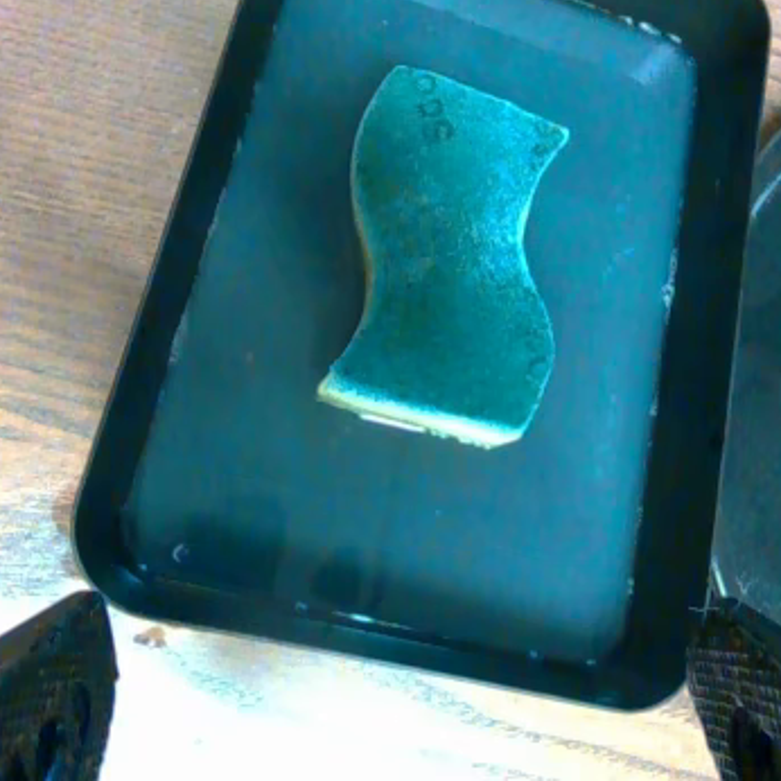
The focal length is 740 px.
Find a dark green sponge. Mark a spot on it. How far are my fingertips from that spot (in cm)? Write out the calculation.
Where the fingertips would meet: at (397, 636), depth ≈ 9.5 cm
Dark green sponge: at (441, 366), depth ≈ 22.8 cm
Forward = object depth - fingertip depth = 22.8 - 9.5 = 13.3 cm
Right of the fingertips ≈ 1.2 cm
Down from the fingertips ≈ -3.7 cm
Straight-line distance = √(forward² + right² + down²) = √(13.3² + 1.2² + (-3.7)²) = 13.9 cm
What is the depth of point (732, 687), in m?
0.086
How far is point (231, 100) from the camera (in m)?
0.247
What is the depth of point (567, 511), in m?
0.256
